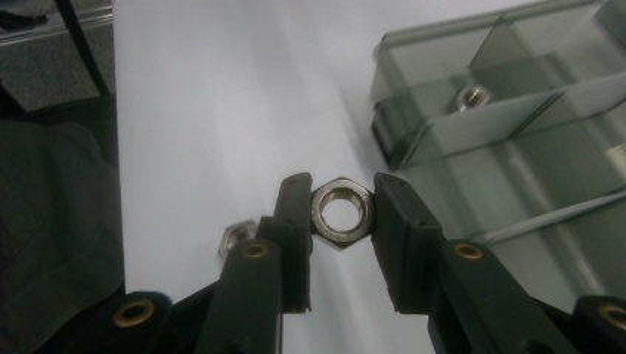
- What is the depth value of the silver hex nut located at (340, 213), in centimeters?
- Close to 15.3 cm.
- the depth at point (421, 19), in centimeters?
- It's 20.7 cm away.
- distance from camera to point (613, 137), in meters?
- 0.173 m or so.
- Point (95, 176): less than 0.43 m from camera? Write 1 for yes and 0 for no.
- 1
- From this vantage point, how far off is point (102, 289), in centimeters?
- 20.6 cm.
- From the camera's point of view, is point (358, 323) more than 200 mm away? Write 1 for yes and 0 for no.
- 0
